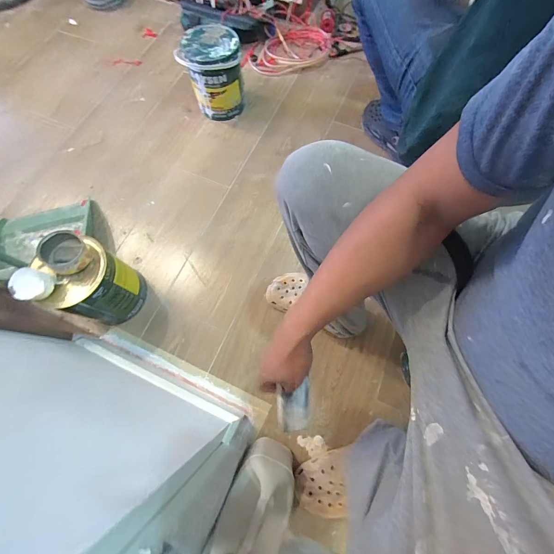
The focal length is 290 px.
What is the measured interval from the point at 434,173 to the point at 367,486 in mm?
539

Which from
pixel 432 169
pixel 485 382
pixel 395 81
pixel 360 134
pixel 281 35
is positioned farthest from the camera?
pixel 281 35

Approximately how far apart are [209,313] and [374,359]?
1.481 feet

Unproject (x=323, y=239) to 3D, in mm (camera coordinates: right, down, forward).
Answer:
(63, -52, 392)

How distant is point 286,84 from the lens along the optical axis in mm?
1052

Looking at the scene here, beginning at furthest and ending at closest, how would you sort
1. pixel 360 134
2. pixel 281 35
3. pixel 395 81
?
pixel 281 35, pixel 360 134, pixel 395 81

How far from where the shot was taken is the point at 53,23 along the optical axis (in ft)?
3.81

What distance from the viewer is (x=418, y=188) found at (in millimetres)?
283

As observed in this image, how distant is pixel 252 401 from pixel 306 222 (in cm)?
51.2

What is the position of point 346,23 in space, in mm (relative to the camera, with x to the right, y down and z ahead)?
(278, -1018, 1127)

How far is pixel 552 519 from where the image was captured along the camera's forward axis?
0.26 m

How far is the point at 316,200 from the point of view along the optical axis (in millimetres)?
360

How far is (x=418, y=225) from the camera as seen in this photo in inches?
11.80

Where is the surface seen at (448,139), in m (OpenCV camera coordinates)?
(0.163, -0.131, 0.268)

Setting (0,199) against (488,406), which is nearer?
(488,406)

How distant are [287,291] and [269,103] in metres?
0.73

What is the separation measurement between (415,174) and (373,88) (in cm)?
94.6

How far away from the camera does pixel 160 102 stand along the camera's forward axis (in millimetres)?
1024

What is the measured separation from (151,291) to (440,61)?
32.60 inches

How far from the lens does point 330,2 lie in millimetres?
1192

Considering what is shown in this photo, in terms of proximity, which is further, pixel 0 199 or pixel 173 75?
pixel 173 75

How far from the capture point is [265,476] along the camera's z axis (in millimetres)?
490

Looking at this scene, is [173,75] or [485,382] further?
[173,75]
